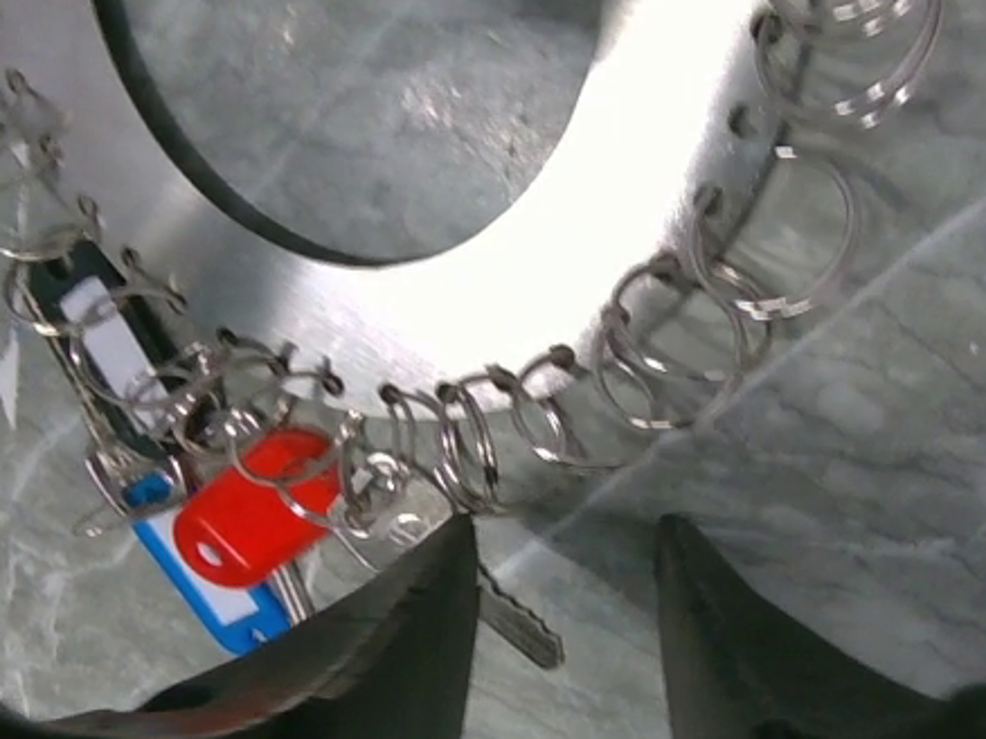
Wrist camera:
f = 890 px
The arm must reach the red tag located at column 235, row 530, starting from the thin silvery key located at column 422, row 510; which direction across the image is that, right or left?
Left.
From the viewpoint of someone looking back toward the camera, is the red tag located at column 235, row 530 right of the thin silvery key located at column 422, row 510?
Yes.
